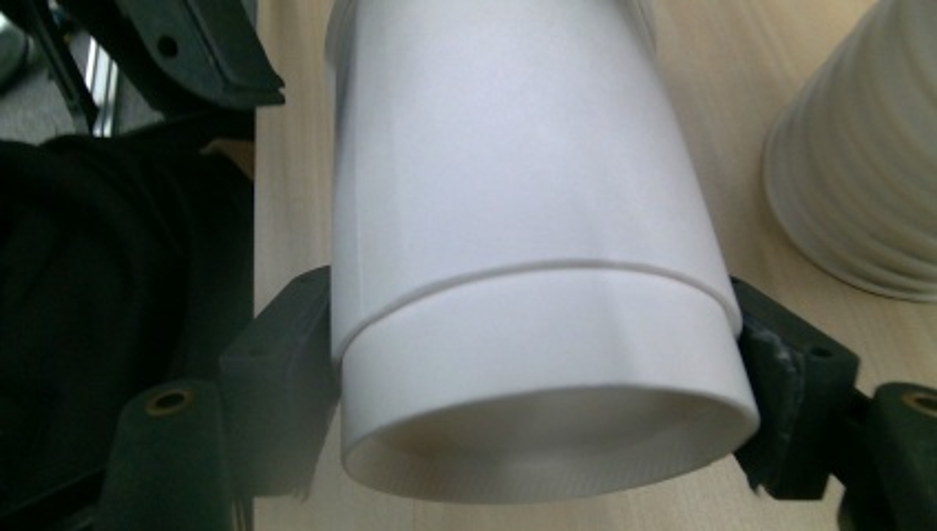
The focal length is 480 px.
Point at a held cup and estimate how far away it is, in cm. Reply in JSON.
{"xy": [860, 175], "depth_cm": 13.1}
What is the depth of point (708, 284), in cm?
6.3
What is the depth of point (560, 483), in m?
0.091
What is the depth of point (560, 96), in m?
0.064
